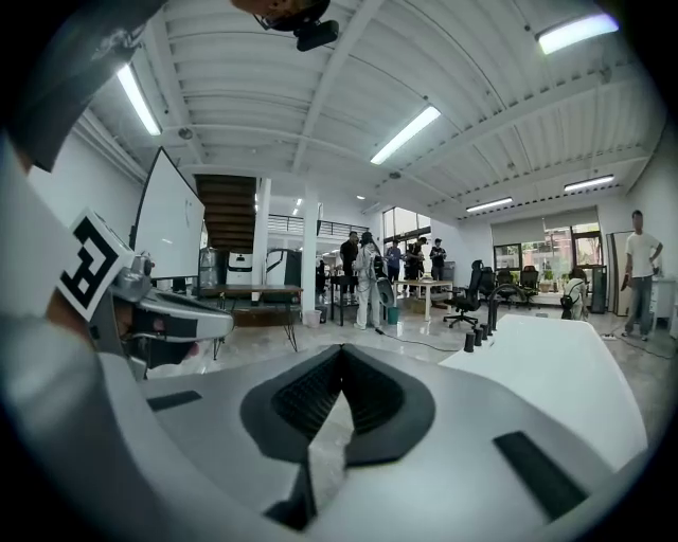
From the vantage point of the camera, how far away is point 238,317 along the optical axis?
2274 mm

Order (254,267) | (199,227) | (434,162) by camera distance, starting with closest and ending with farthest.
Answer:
(199,227) < (434,162) < (254,267)

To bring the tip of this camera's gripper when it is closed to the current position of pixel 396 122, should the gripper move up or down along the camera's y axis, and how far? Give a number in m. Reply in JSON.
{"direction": "up", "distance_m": 1.969}

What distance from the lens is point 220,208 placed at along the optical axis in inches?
121.47

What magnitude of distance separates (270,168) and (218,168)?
3.151 ft

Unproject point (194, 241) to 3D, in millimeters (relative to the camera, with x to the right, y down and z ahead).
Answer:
(-1676, -280, 1469)

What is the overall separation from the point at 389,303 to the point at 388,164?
2491mm

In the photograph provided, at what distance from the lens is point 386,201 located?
142.70 inches

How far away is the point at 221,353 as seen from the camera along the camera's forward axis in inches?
56.00

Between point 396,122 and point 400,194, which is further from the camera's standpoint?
point 400,194

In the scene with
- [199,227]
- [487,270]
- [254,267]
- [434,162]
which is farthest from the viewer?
[487,270]

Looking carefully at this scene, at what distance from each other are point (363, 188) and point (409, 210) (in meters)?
1.51

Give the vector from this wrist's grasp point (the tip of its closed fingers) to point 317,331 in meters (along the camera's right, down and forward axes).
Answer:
(-0.339, 0.970, 2.266)

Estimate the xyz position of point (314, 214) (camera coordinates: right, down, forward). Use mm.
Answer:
(-472, -962, 2874)

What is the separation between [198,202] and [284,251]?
5.727ft

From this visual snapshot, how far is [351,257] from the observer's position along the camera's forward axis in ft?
12.20

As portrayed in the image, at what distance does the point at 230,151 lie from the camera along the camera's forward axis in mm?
2085

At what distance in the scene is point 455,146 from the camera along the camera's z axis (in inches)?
66.73

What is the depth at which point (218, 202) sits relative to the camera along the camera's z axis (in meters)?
2.93

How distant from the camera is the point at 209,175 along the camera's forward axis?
2.47 m

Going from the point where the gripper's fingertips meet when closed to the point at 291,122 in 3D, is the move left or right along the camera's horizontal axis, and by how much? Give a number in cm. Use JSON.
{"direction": "left", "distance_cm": 63.7}

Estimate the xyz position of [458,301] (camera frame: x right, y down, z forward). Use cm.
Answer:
(208.0, 61.6, 240.8)

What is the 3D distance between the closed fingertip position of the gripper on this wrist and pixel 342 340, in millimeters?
2180

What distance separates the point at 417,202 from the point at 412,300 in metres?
2.65

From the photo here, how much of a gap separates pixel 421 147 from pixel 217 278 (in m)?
4.63

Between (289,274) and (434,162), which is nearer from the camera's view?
(434,162)

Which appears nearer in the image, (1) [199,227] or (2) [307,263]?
(1) [199,227]
